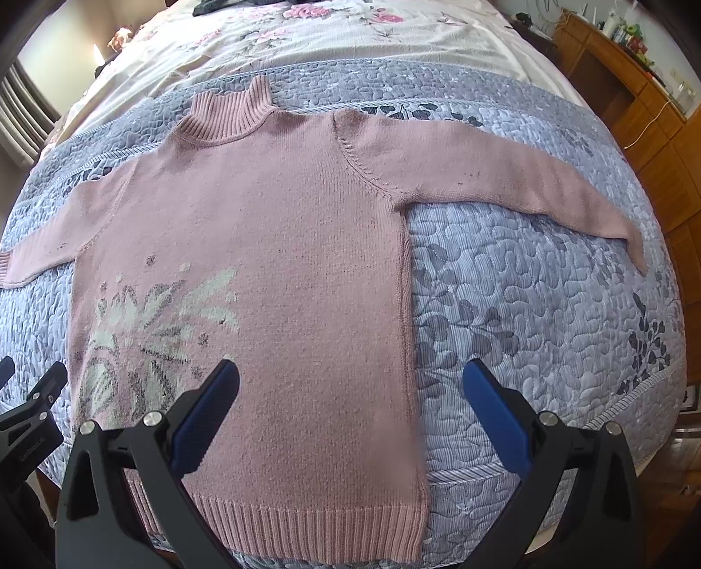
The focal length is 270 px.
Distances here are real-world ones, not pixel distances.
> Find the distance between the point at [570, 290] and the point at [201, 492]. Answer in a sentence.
The point at [570, 290] and the point at [201, 492] are 45.1 centimetres apart.
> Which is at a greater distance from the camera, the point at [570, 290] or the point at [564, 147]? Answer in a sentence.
Checking the point at [570, 290] against the point at [564, 147], the farther from the camera turns out to be the point at [564, 147].
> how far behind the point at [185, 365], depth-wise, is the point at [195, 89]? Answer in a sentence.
Compared with the point at [185, 365], the point at [195, 89] is farther from the lens by 14.7 centimetres.
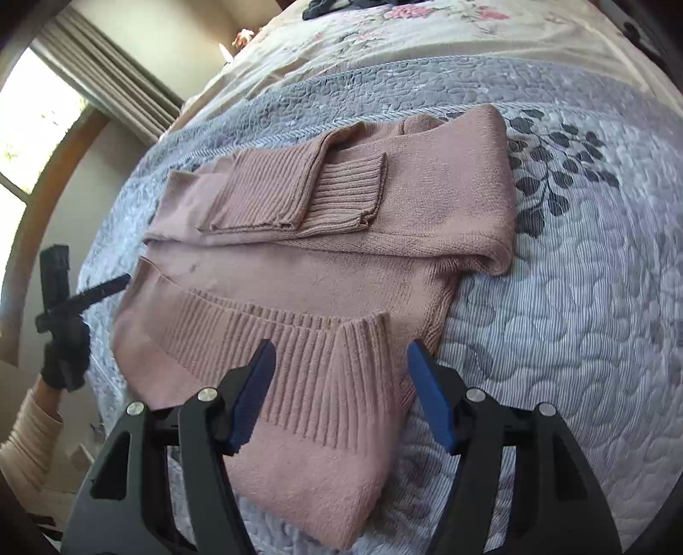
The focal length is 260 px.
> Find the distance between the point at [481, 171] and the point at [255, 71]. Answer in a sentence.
The point at [481, 171] and the point at [255, 71] are 77.9 centimetres apart.
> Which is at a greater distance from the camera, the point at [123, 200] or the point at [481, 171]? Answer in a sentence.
Checking the point at [123, 200] against the point at [481, 171], the farther from the camera turns out to be the point at [123, 200].
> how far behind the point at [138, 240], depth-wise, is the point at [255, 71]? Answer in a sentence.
Compared with the point at [138, 240], the point at [255, 71] is farther from the lens by 15.7 centimetres.
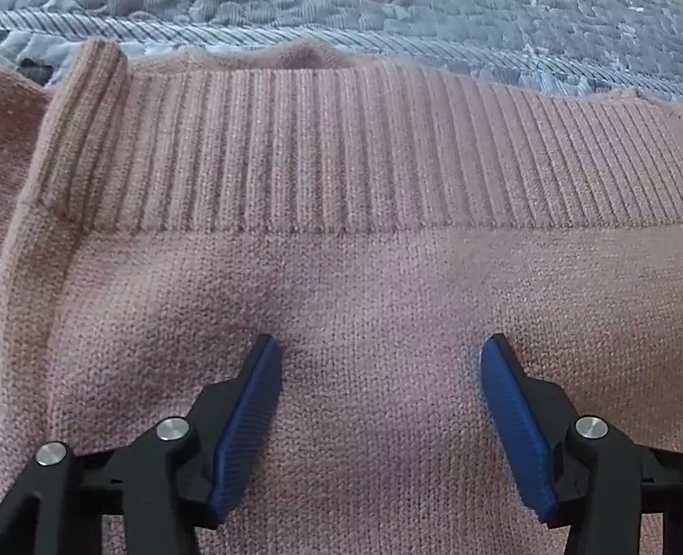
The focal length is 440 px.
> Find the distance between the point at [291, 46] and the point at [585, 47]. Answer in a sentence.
The point at [291, 46] and the point at [585, 47] are 22.8 centimetres apart.
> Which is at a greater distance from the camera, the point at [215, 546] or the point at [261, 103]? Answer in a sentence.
Checking the point at [215, 546] against the point at [261, 103], the farther from the camera turns out to be the point at [261, 103].
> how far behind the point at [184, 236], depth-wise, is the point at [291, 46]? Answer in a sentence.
Compared with the point at [184, 236], the point at [291, 46] is farther from the lens by 5.5 centimetres.
